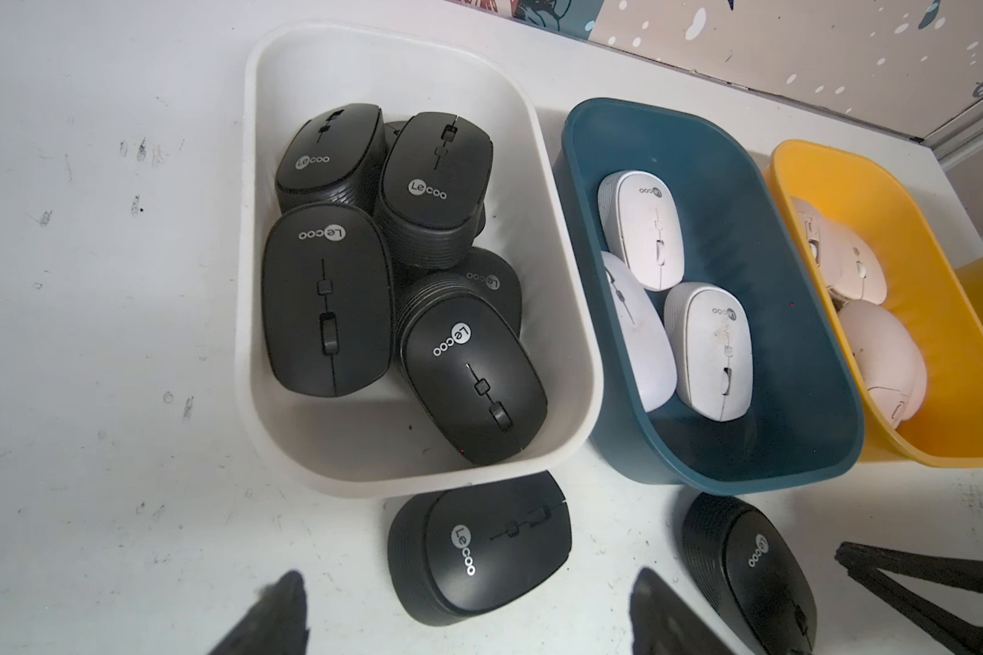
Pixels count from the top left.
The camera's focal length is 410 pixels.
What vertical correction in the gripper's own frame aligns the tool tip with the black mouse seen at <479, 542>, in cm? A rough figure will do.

Down 7 cm.

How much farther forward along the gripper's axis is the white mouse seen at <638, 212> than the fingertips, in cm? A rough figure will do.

25 cm.

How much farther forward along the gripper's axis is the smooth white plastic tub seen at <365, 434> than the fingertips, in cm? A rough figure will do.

12 cm.

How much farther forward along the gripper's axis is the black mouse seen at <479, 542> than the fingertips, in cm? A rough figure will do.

7 cm.

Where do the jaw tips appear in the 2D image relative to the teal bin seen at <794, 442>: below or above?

Below.

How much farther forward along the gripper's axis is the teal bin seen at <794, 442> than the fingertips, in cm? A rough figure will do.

15 cm.

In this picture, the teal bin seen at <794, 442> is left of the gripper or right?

Right.

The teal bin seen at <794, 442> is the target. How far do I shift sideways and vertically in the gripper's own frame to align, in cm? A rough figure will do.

Right 21 cm and down 8 cm.

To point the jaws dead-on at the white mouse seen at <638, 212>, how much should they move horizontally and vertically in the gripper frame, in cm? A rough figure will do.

Right 13 cm and up 4 cm.

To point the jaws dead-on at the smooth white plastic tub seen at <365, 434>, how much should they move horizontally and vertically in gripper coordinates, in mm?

Left 54 mm and down 49 mm.

